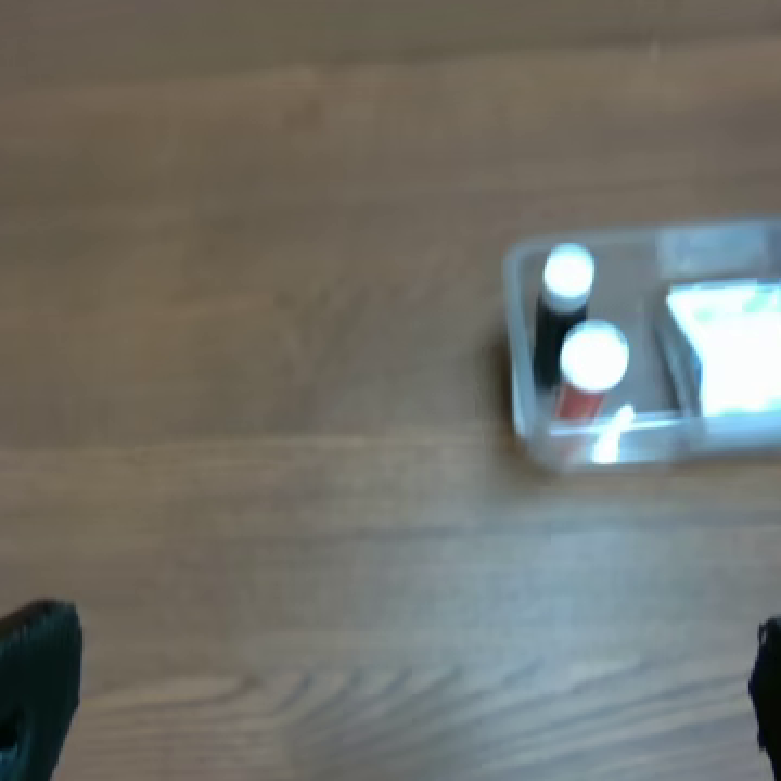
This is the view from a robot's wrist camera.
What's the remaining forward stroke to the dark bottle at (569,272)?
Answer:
34.1 centimeters
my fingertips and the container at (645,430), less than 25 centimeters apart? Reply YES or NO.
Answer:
NO
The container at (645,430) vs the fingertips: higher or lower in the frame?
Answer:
higher
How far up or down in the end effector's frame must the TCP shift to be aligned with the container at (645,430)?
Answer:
down: 13.5 centimeters
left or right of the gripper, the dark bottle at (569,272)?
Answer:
right
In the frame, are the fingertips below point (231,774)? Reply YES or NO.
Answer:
NO
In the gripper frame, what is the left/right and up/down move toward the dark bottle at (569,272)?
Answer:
right: 9.1 centimeters, then down: 4.9 centimeters
